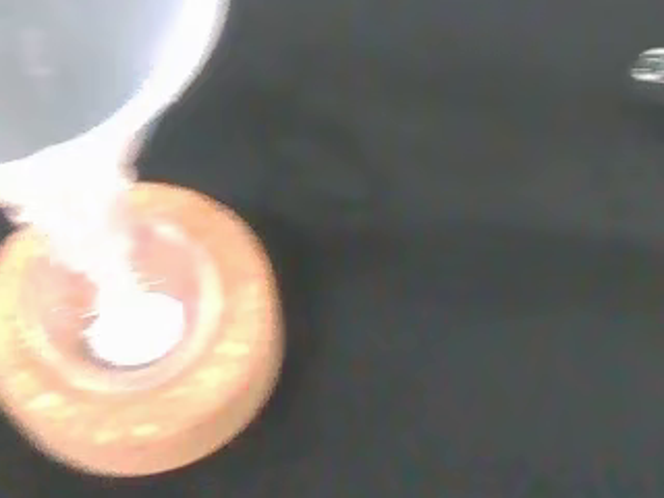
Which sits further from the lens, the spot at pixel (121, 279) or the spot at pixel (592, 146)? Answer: the spot at pixel (592, 146)
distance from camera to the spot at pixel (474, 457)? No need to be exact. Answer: 37 centimeters
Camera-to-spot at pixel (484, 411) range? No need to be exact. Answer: 37 centimeters
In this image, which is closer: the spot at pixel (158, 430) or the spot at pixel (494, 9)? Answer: the spot at pixel (158, 430)
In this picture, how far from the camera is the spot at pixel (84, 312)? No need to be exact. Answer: 35 centimeters
